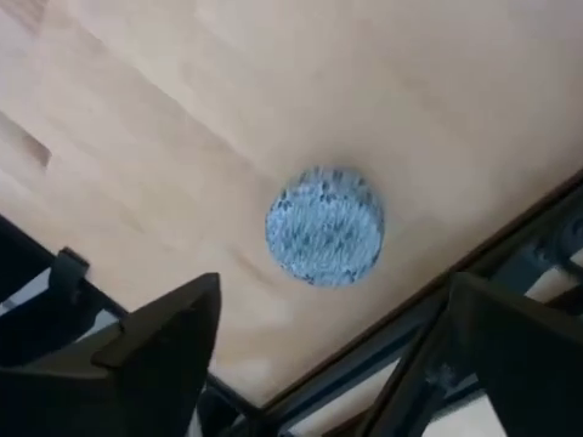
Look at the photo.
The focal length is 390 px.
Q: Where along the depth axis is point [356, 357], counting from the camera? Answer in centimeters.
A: 27.9 centimeters.
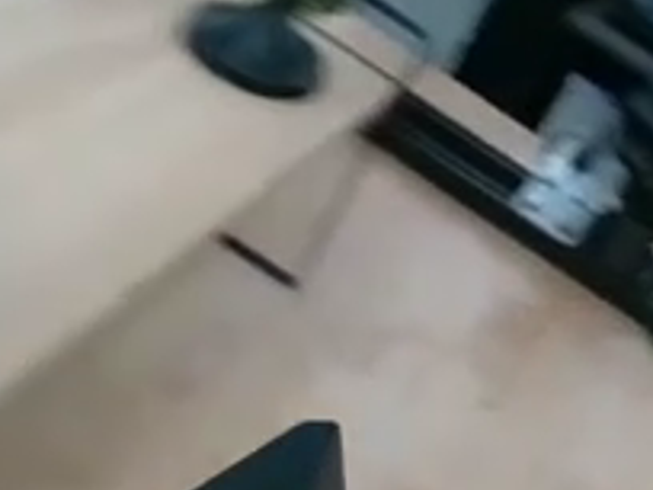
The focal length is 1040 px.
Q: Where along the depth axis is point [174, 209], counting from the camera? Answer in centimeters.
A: 39.0 centimeters.
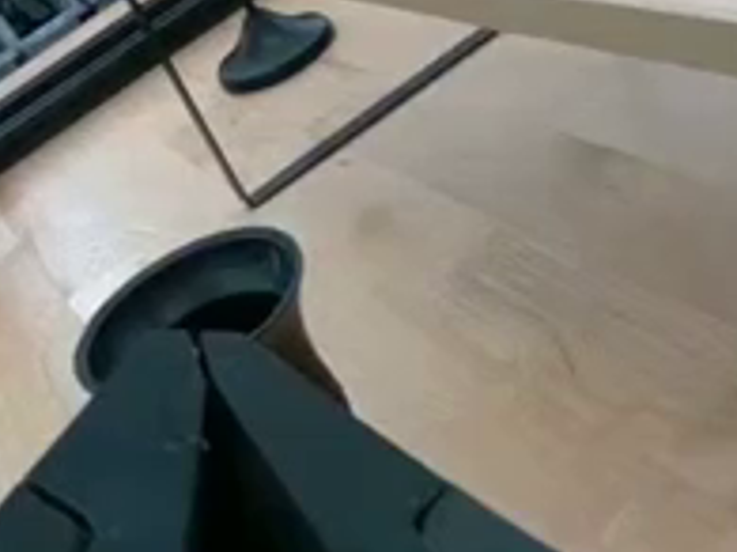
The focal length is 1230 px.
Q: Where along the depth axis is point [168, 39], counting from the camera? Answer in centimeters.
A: 78.4 centimeters.
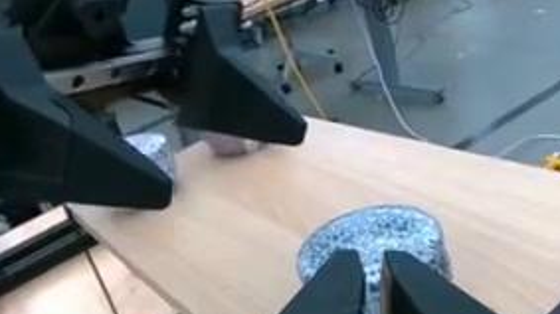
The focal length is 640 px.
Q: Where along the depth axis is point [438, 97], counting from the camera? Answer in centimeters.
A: 318.7 centimeters.
